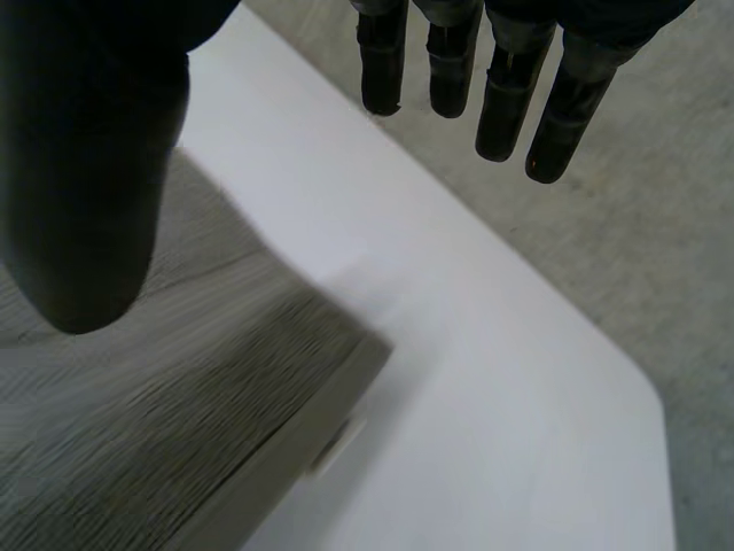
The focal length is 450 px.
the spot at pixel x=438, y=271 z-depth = 0.416 m.
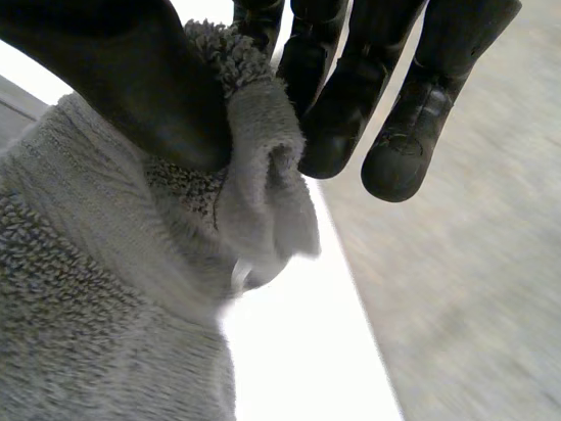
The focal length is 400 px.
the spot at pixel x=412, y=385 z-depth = 0.528 m.
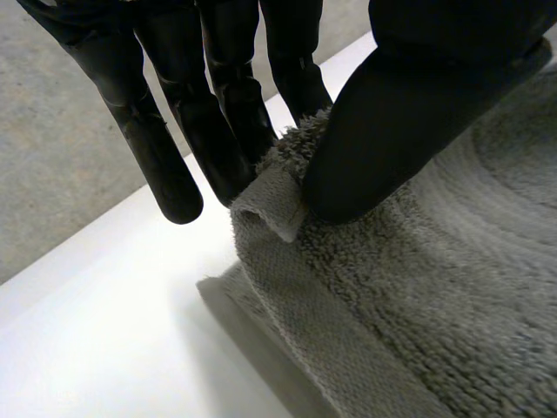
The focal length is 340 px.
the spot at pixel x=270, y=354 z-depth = 0.174 m.
